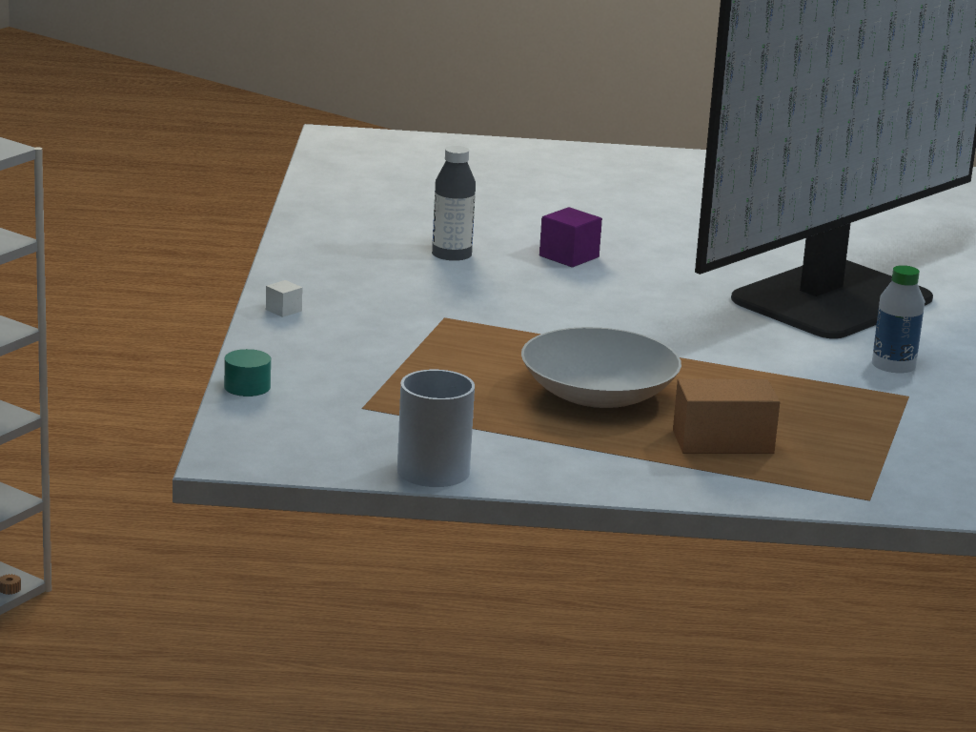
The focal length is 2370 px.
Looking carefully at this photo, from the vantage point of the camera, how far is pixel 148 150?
572.1 centimetres

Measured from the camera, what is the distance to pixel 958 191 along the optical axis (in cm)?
334.2

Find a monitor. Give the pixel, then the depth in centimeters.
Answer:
[830,141], 280.5 centimeters

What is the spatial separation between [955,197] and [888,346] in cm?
66.4

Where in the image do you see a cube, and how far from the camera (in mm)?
[284, 298], 2772 mm

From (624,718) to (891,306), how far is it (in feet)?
3.27

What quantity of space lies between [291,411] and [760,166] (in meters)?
0.62

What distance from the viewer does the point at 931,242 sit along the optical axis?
313.9cm

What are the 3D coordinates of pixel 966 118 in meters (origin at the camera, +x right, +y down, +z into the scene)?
(0.608, -0.314, 3.008)

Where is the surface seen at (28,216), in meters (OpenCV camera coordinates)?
(-1.020, -0.331, 5.253)

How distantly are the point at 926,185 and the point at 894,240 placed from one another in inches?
6.35

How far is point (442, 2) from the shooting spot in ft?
18.91

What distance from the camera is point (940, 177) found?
300.7cm

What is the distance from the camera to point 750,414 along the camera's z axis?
2.48m

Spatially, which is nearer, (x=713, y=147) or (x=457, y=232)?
(x=713, y=147)

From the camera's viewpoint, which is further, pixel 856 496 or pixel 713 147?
pixel 713 147

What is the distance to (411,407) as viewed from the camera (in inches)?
93.15

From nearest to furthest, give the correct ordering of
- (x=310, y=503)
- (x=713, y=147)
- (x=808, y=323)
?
(x=310, y=503)
(x=713, y=147)
(x=808, y=323)

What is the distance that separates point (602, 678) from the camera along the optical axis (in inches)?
140.29
